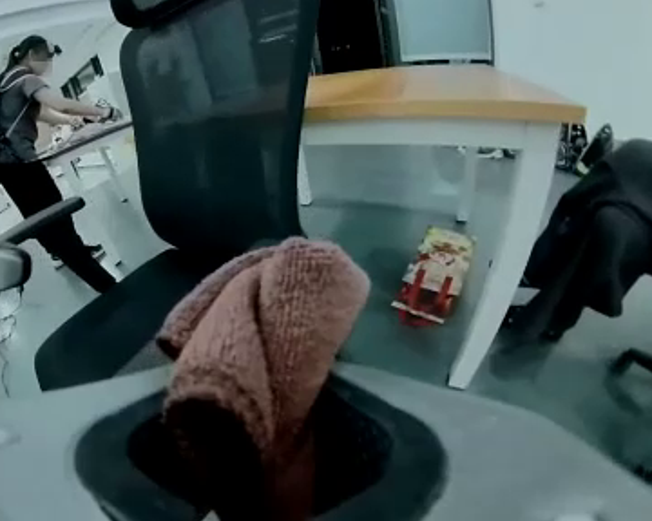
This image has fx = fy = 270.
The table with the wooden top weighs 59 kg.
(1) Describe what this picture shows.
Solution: A pinkish-brown cloth is in front of a black office chair in a room with a wood-topped white table, a colourful bag on the floor and a person standing at another table on the left.
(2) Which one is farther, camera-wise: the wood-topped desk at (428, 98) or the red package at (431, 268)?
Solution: The red package is farther.
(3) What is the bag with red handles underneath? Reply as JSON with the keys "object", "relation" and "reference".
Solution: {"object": "bag with red handles", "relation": "under", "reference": "table"}
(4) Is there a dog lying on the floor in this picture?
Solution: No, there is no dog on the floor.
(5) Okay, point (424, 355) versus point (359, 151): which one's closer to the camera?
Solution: The nearer one is point (424, 355).
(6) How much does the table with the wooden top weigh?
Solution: 59 kg
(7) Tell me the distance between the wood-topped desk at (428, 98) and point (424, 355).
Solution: ~30.2 inches
